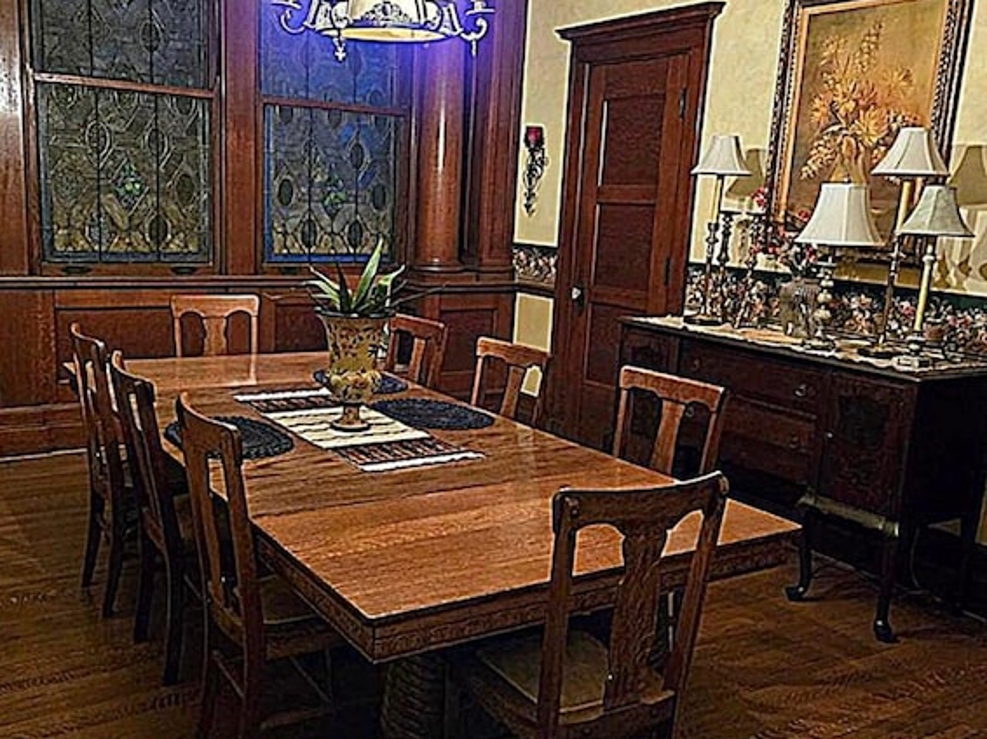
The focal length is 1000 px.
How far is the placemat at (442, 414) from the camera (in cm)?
328.9
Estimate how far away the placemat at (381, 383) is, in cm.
371.9
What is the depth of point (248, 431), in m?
2.896
